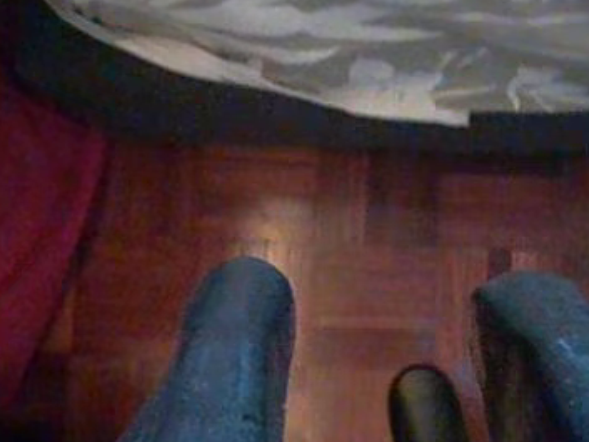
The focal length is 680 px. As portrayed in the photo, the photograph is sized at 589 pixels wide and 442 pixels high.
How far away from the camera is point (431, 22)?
1.259ft

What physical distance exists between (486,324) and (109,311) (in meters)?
0.679

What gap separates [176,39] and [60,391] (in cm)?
45.4

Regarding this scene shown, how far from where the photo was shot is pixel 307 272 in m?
0.695

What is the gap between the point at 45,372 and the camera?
0.733 metres

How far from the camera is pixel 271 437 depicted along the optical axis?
0.223ft

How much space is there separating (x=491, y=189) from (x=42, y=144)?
427 millimetres

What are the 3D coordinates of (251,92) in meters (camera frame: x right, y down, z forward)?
(-0.032, -0.095, 0.508)

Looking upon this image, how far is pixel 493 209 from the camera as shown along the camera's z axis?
0.672m

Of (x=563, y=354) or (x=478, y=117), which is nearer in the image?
(x=563, y=354)

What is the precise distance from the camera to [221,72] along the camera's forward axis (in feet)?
1.561

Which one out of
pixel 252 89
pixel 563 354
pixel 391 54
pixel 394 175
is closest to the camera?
pixel 563 354

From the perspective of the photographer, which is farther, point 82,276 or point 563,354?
point 82,276

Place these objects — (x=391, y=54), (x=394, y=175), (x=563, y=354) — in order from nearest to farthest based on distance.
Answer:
(x=563, y=354)
(x=391, y=54)
(x=394, y=175)

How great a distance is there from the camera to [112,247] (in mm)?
732

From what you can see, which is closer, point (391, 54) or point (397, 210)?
point (391, 54)

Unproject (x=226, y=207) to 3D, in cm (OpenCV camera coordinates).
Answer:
(-7.2, -1.4, 71.4)

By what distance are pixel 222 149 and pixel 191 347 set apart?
65.4 cm

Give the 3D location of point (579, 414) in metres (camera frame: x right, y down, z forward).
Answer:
(0.028, 0.019, 0.063)

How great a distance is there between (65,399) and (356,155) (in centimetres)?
40.6

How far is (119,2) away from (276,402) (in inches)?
14.59

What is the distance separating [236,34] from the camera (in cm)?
41.9

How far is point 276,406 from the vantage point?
74 mm
